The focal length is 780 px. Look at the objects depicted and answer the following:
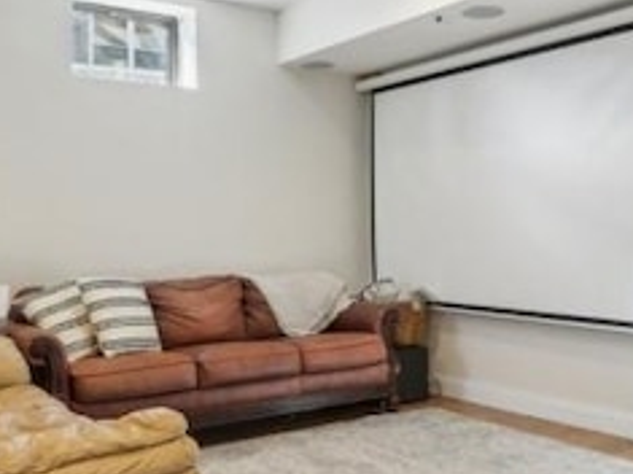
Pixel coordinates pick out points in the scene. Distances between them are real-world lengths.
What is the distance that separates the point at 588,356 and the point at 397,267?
165 cm

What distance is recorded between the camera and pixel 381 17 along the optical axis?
4647mm

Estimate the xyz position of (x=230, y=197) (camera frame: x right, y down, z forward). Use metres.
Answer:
(-0.59, -0.27, 5.46)

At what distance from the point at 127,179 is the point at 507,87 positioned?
97.8 inches

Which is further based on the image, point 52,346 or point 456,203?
point 456,203

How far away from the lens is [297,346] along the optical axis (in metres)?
4.68

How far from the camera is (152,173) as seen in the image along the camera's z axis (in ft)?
16.9

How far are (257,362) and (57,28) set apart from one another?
93.2 inches

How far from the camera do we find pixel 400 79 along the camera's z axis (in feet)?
18.5

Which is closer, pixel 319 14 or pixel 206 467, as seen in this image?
pixel 206 467

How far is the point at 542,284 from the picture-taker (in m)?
4.68

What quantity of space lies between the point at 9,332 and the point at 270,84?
8.32 feet

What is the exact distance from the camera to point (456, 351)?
5486 mm

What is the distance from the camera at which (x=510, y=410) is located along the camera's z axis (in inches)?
196

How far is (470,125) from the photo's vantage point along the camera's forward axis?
517cm

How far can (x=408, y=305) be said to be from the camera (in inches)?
206

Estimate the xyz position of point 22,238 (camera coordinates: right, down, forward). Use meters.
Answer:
(-1.73, 0.01, 4.72)

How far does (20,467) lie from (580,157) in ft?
11.8

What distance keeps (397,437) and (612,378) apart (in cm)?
130

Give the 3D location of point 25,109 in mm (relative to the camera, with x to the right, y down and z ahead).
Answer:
(-1713, -755, 4734)
